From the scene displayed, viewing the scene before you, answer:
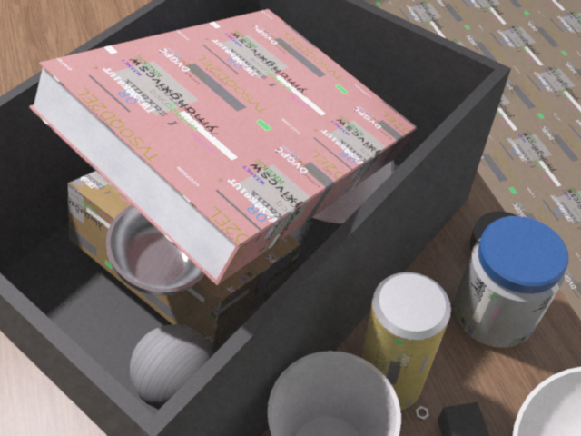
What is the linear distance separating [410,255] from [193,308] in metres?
0.21

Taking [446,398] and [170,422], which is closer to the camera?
[170,422]

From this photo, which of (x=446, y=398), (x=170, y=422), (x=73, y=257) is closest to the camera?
(x=170, y=422)

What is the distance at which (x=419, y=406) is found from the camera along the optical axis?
21.75 inches

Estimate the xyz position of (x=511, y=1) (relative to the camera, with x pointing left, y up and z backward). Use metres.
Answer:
(-0.752, 0.737, -2.293)

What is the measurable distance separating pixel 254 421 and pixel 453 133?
0.27m

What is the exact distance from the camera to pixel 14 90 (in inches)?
21.16

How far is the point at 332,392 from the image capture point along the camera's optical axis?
1.700 feet

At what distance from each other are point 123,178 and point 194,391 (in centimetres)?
13.1

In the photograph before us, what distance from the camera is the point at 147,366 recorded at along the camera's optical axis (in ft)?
1.61

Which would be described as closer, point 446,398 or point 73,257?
point 446,398

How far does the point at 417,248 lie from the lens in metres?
0.62

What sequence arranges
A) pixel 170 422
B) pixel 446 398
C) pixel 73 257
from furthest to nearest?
pixel 73 257 > pixel 446 398 > pixel 170 422

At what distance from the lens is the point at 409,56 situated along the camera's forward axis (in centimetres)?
60.2

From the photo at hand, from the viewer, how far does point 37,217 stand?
2.054 feet

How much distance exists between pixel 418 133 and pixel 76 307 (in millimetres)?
365

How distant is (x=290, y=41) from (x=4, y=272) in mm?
346

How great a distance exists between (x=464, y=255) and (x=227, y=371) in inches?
12.72

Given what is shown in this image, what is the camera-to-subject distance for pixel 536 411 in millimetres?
522

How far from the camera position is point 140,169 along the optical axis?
1.252 ft

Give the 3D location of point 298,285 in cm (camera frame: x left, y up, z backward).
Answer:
(-0.5, -4.3, -42.4)

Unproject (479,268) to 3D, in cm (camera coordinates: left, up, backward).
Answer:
(-15.0, -4.0, -53.3)
